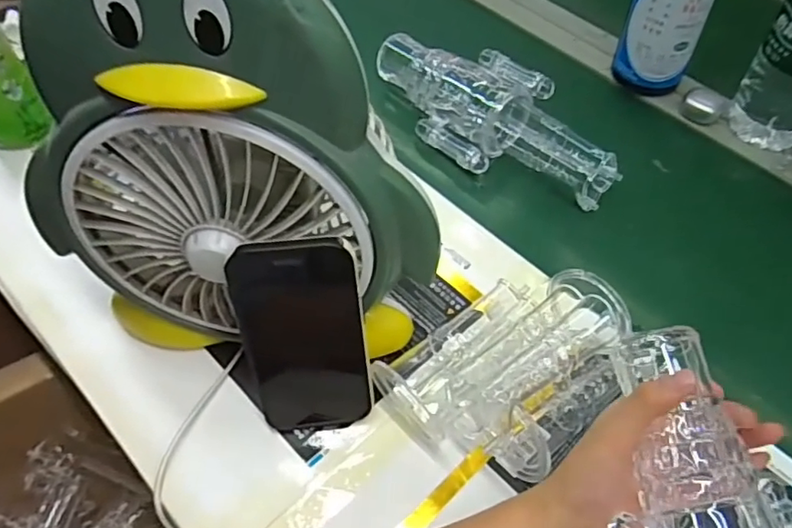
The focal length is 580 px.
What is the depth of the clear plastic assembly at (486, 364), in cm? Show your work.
Edge pixels: (410, 438), (621, 298)
Actual span ≈ 18.4 cm
Span in pixels = sqrt((621 - 410)^2 + (438 - 298)^2) = 253 px
Depth = focal length * actual span / span in pixels = 580 * 18.4 / 253 = 42.2 cm
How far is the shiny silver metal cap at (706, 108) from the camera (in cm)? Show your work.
Edge pixels: (684, 96), (723, 115)
Actual span ≈ 5.2 cm
Span in pixels = sqrt((723 - 684)^2 + (115 - 96)^2) = 43 px
Depth = focal length * actual span / span in pixels = 580 * 5.2 / 43 = 70.1 cm
